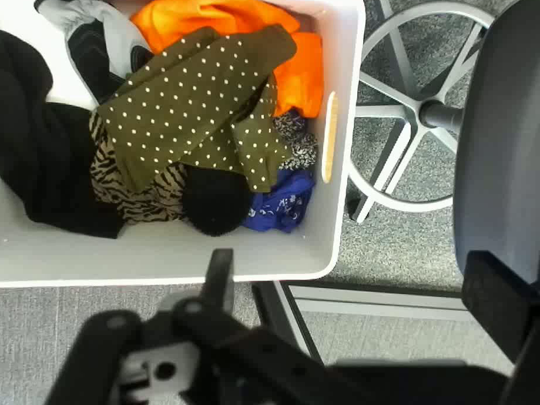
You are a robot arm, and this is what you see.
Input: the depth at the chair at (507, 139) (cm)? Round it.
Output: Around 53 cm.
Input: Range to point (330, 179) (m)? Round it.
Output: Around 0.48 m.
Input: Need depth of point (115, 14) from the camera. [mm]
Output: Around 442 mm.
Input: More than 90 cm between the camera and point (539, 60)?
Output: No.
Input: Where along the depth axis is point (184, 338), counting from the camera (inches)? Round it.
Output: Around 4 in.
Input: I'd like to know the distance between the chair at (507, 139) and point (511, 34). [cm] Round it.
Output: Around 13 cm.
